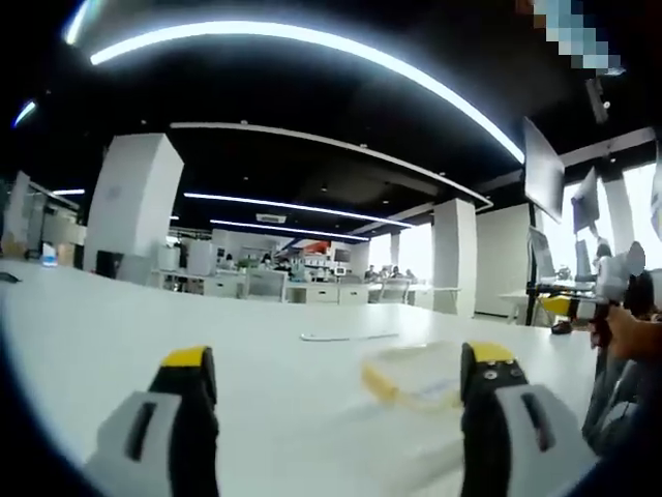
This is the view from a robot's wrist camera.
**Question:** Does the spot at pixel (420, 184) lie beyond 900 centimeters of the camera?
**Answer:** No

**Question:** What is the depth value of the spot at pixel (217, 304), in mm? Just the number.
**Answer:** 803

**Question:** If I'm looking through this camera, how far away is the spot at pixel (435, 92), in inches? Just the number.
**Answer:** 60.4

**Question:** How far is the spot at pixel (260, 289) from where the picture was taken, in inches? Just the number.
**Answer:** 88.3

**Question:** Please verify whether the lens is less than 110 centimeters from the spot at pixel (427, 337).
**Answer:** Yes

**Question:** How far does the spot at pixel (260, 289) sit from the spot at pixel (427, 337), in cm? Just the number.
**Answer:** 200.9

